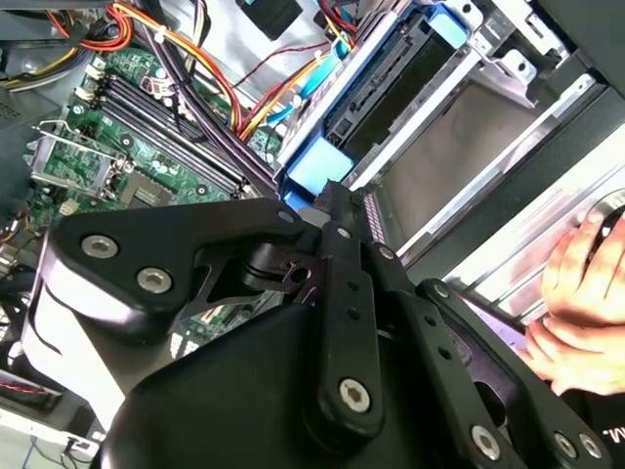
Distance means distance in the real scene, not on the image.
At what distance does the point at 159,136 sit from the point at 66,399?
8.80 inches

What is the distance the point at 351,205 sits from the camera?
0.147 m

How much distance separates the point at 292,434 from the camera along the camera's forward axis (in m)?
0.061

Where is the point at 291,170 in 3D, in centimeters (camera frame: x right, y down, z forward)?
(-1.0, -3.2, 19.9)

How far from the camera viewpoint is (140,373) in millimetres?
67

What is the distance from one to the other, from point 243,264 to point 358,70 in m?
0.118

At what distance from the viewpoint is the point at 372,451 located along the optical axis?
63mm

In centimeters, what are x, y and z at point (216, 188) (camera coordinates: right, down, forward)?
(-8.7, -4.0, 35.3)

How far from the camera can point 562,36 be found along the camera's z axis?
0.151 m

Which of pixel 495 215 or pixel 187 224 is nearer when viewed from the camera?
pixel 187 224

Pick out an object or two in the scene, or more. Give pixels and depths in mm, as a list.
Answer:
- blue carrier (311,175): 195 mm

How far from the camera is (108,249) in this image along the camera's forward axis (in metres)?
0.073

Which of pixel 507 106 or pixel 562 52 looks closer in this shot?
pixel 562 52

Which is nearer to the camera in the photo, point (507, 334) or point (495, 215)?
point (495, 215)

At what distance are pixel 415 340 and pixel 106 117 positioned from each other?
1.078ft

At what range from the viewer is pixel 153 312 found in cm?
6.7

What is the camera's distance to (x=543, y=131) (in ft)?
0.560

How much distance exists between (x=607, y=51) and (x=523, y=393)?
140 millimetres
